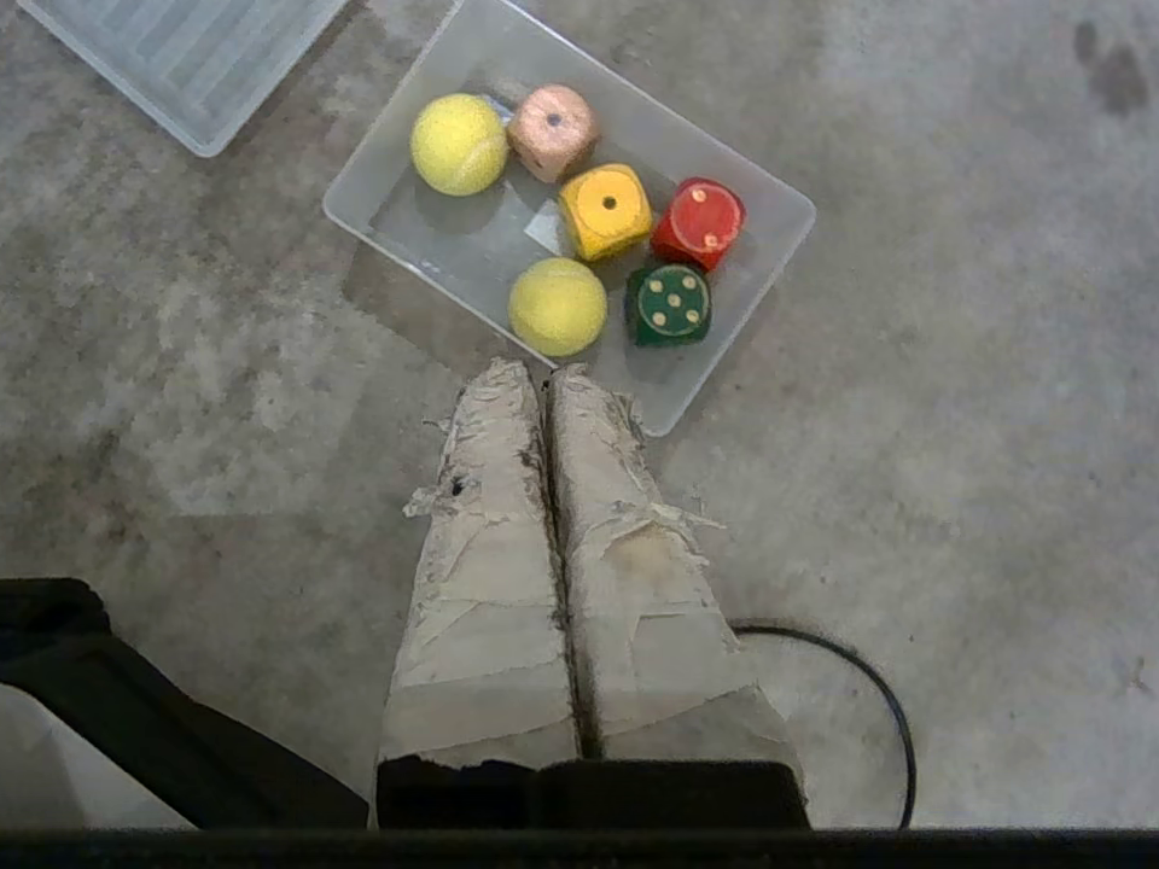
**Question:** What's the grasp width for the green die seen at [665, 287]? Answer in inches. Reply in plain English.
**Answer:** The green die seen at [665, 287] is roughly 2.1 inches across.

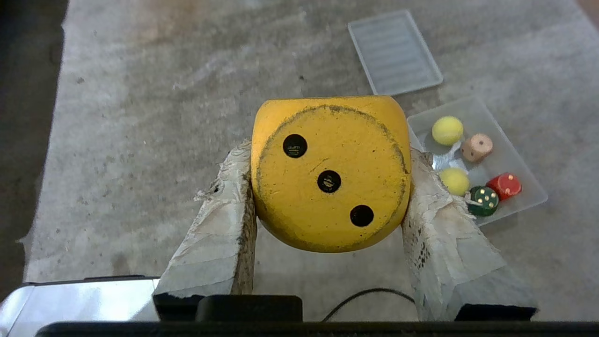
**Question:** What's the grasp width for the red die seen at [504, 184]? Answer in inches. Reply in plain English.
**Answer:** The red die seen at [504, 184] is roughly 2.1 inches across.

